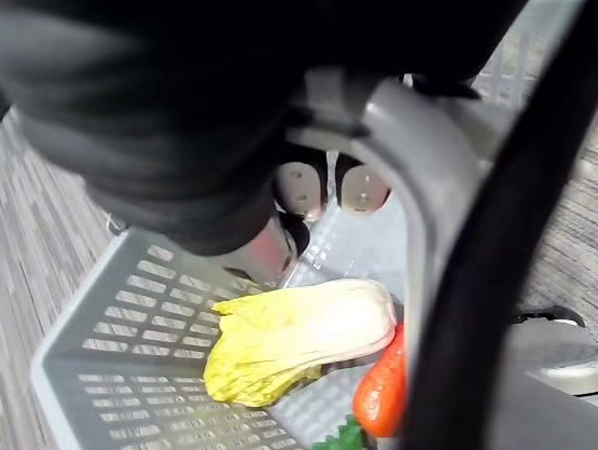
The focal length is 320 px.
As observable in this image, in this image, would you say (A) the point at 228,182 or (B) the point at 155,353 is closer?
(A) the point at 228,182

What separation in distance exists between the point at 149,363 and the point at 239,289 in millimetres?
109

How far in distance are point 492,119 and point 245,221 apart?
2.27 inches

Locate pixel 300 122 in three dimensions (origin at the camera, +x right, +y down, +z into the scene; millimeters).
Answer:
(0, -21, 67)

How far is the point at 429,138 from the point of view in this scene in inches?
2.37

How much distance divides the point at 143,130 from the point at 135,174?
0.033ft

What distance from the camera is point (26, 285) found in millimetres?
1223

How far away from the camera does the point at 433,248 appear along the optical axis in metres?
0.06

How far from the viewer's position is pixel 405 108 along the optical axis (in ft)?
0.20

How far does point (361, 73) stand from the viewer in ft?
0.20

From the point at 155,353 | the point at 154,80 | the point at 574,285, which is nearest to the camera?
the point at 154,80

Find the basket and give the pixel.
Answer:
(109, 333)

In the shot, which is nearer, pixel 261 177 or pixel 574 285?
pixel 261 177

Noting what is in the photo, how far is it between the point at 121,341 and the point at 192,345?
0.216 feet

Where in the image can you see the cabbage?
(304, 336)

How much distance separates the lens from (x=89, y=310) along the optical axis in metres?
0.28

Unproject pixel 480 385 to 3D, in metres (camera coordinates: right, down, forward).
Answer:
(0.033, 0.029, 0.058)

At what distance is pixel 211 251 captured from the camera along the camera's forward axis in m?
0.09

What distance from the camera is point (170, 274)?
1.058ft
